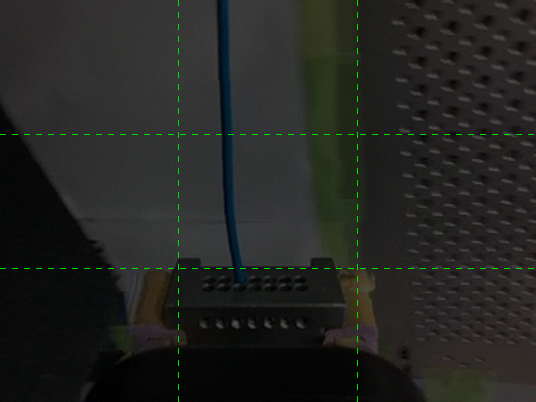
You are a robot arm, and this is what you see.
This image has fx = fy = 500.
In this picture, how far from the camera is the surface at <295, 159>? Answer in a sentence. The surface at <295, 159> lies at roughly 416 mm from the camera.
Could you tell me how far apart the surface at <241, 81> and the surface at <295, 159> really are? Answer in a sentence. The segment joining the surface at <241, 81> and the surface at <295, 159> has a length of 77 mm.
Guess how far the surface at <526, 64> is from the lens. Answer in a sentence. The surface at <526, 64> sits 330 mm from the camera.
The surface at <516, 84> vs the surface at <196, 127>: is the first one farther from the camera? No
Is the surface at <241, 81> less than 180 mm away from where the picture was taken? No
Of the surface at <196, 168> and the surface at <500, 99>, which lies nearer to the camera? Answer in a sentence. Of the surface at <196, 168> and the surface at <500, 99>, the camera is closer to the surface at <500, 99>.
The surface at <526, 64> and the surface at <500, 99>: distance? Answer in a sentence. The estimated distance from the surface at <500, 99> to the surface at <526, 64> is 27 mm.
